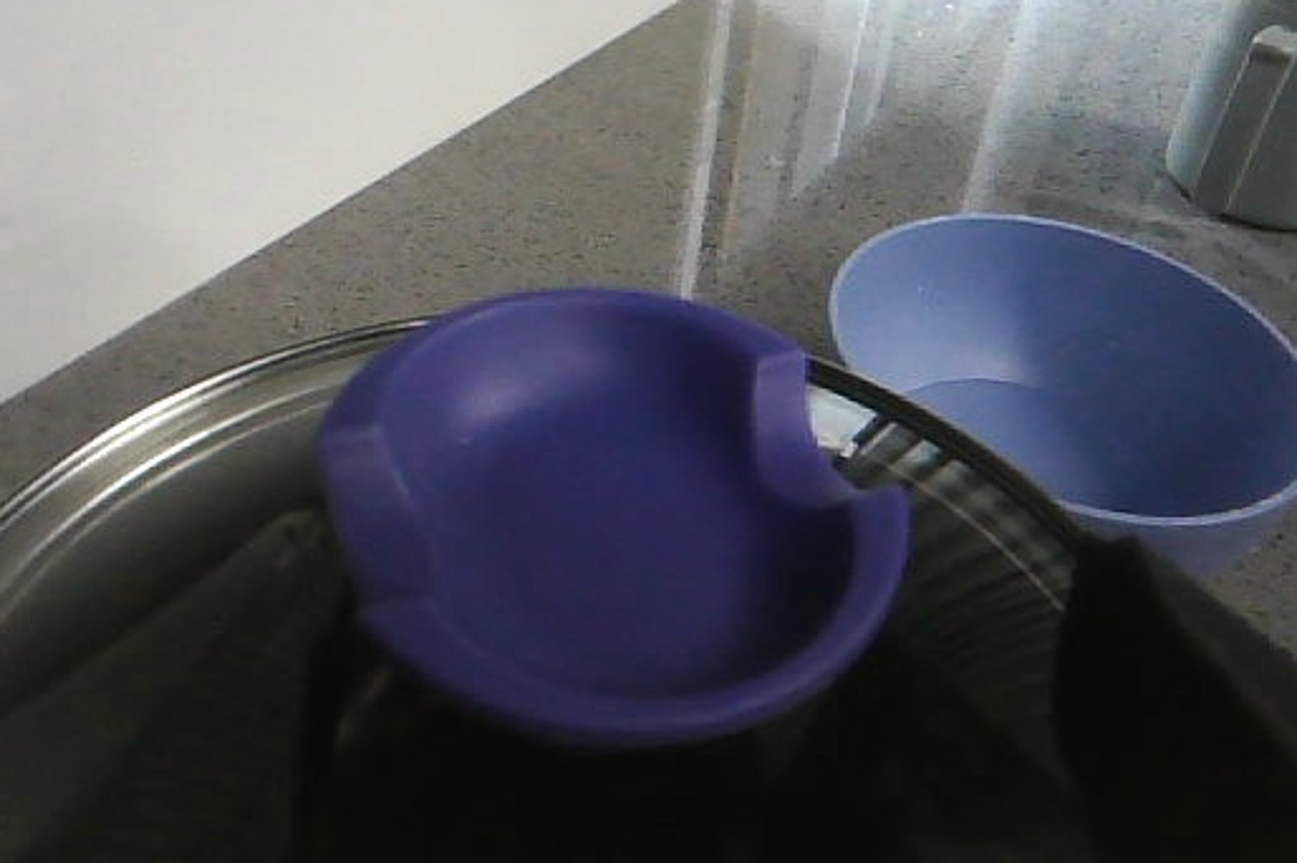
Is the width of the bowl at [606, 538] above 3 inches?
Answer: Nope.
Can you tell how far the bowl at [606, 538] is from the camera (inches)?
Answer: About 5.1 inches.
